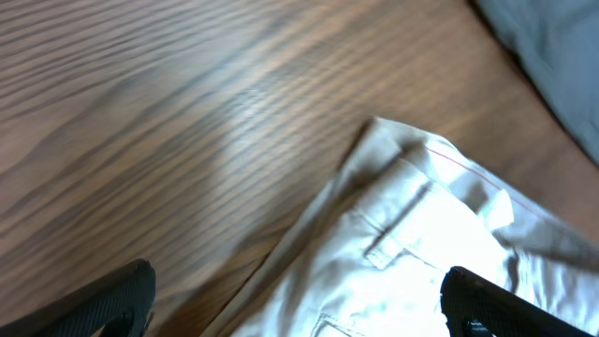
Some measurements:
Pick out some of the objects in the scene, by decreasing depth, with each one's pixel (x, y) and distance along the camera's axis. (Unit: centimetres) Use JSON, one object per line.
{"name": "dark gray cloth", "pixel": [556, 42], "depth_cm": 24.9}
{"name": "white cloth", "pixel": [372, 255], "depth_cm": 19.4}

